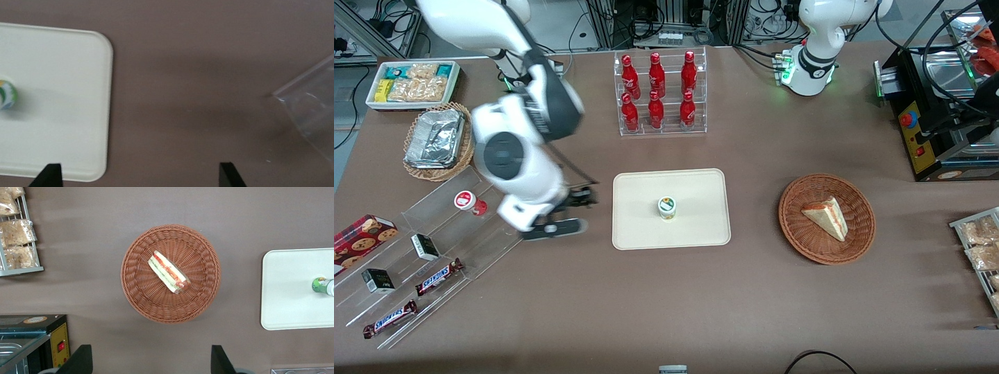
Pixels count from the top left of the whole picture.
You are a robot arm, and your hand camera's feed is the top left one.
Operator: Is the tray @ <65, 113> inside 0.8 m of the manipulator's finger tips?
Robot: Yes.
